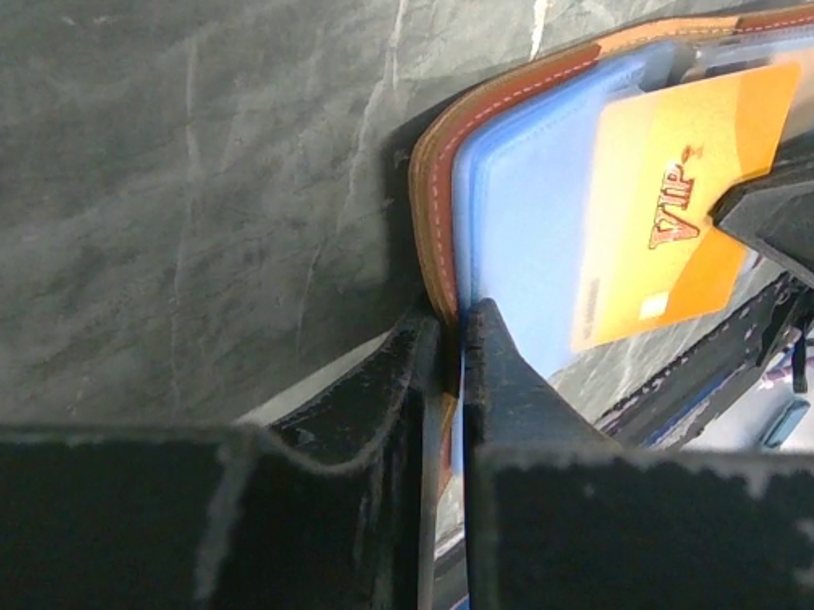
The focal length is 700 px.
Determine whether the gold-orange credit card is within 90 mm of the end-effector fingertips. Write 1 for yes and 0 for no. 1
